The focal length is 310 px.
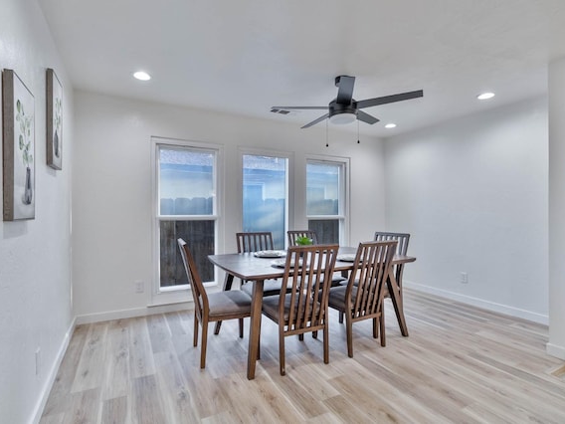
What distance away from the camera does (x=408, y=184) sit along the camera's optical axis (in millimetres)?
5082

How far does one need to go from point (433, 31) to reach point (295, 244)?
2.18m

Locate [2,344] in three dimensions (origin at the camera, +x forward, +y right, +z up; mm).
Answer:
(1243, -1156, -548)

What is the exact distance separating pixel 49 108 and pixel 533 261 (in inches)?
190

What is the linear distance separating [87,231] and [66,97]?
4.50 feet

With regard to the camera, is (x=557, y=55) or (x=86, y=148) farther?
(x=86, y=148)

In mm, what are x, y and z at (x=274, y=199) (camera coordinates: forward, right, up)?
(4553, -129, 183)

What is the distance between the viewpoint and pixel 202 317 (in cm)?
243

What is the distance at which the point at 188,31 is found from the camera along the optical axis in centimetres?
217

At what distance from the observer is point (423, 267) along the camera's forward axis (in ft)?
15.8

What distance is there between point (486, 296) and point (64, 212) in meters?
4.84

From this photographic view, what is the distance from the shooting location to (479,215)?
4.11 metres

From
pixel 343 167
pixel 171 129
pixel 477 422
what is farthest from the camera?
pixel 343 167

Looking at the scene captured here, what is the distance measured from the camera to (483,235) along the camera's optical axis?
4062 mm

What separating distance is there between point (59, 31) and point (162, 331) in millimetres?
2706

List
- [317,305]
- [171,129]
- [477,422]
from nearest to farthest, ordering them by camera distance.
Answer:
[477,422], [317,305], [171,129]

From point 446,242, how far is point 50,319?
462 cm

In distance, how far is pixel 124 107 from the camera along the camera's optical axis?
348cm

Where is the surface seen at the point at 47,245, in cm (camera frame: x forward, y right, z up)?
(204, -158, -22)

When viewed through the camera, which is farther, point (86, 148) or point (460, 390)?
point (86, 148)

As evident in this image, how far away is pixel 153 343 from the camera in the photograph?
2.84 m

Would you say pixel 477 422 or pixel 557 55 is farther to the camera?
pixel 557 55

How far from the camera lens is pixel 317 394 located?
83.1 inches
